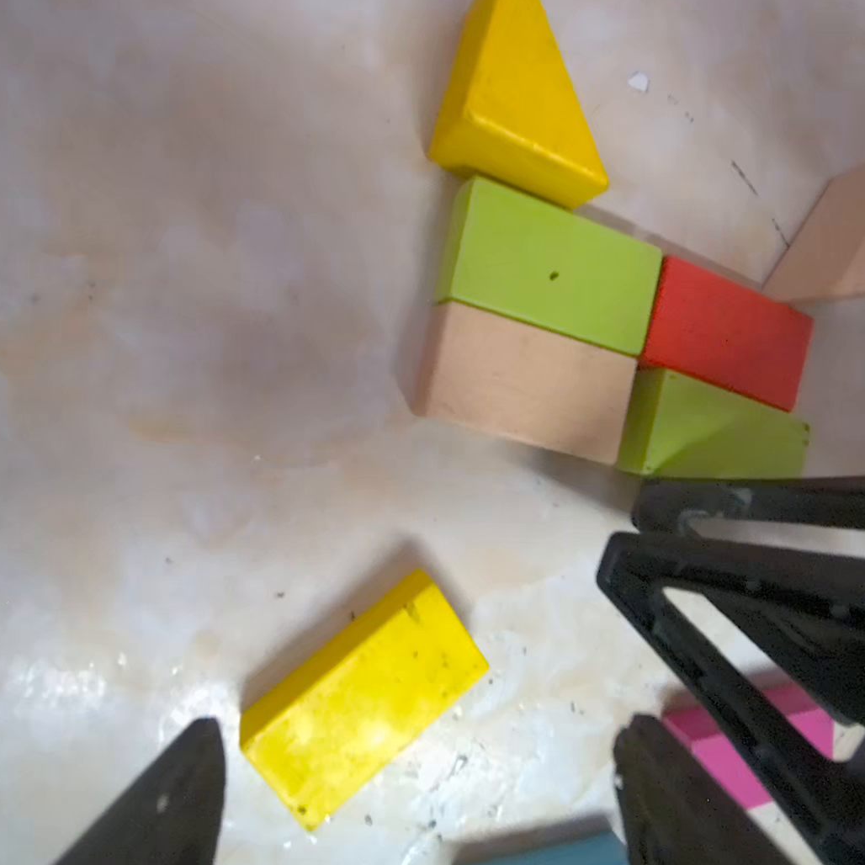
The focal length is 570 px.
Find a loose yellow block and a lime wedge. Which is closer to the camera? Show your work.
Loose yellow block: pixel (365, 698), depth ~ 14.5 cm
Lime wedge: pixel (704, 431), depth ~ 17.1 cm
Comparison: 14.5 < 17.1
Closer: loose yellow block
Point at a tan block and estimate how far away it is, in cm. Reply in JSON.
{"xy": [522, 389], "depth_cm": 15.3}
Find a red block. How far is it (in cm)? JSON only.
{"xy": [729, 335], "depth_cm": 17.1}
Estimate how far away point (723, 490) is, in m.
0.152
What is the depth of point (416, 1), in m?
0.152
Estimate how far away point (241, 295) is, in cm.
14.4
